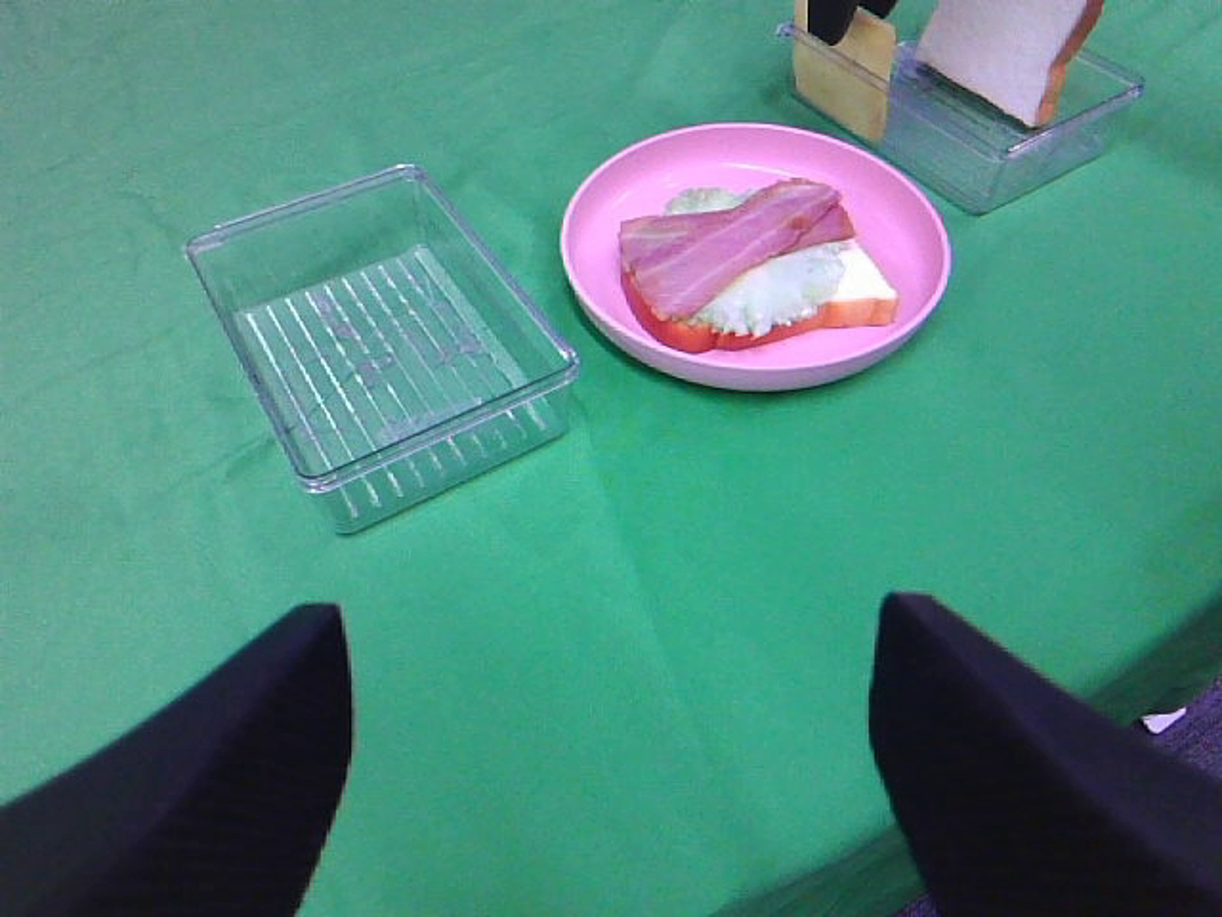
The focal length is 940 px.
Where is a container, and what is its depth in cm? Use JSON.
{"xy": [405, 367], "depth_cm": 49.7}
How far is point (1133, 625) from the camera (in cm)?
39.6
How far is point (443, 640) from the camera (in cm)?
39.3
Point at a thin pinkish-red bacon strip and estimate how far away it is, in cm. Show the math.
Position in the image: (680, 258)
Edges: (625, 277), (849, 219)
Size in the image = √((849 − 625)² + (277 − 219)²) = 231 px
Real size ≈ 12.9 cm
Distance from the camera = focal length × real size ÷ size in the image = 940 × 12.9 ÷ 231 = 52.5 cm
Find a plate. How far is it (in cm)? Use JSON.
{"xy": [739, 157], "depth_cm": 58.6}
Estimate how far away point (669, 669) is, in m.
0.384
